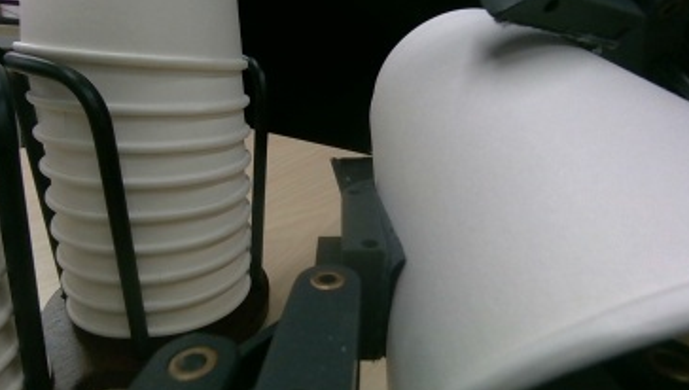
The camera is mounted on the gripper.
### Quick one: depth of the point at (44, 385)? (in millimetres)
roughly 140 mm

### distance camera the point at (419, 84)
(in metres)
roughly 0.11 m

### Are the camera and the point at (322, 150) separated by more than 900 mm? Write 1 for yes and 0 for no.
0

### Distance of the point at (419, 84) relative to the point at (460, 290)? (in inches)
roughly 2 in

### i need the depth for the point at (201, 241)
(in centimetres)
roughly 17 cm

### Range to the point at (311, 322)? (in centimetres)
roughly 6 cm

